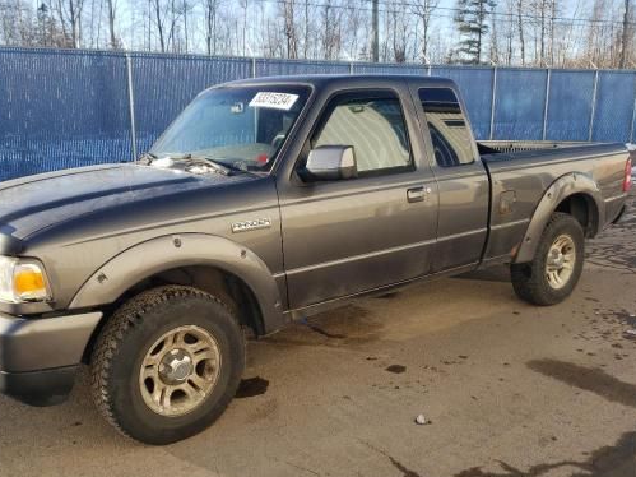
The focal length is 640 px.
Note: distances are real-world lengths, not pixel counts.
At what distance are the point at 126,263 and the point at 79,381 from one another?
1437 millimetres

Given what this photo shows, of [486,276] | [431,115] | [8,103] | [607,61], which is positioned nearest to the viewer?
[431,115]

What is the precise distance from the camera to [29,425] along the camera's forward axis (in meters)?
3.51

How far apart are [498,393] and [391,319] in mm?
1439

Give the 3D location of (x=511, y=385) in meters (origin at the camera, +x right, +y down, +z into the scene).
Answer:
(1.21, 0.92, 4.10)

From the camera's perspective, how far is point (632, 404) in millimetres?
3874

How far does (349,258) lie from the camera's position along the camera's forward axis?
401cm

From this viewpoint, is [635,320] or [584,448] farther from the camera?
[635,320]

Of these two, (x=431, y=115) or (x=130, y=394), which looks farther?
(x=431, y=115)

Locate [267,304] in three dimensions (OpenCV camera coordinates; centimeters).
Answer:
(-29, 37, 363)

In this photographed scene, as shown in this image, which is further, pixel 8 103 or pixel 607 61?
pixel 607 61

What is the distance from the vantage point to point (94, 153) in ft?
39.4

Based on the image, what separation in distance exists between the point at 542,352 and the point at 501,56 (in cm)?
5234

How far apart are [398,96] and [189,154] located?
4.88ft

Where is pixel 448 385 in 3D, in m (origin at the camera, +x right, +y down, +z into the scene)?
(0.81, 0.92, 4.09)

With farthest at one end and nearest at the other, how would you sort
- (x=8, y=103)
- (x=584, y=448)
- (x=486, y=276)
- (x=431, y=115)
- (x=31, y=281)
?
(x=8, y=103) → (x=486, y=276) → (x=431, y=115) → (x=584, y=448) → (x=31, y=281)

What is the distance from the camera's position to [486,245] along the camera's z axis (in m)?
4.98

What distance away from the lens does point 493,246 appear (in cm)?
506

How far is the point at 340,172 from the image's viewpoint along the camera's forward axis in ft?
11.9

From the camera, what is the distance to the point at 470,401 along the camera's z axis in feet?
12.7

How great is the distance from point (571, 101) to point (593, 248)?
591 inches

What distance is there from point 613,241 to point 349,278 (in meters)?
5.70

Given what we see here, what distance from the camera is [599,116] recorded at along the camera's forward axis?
74.3ft
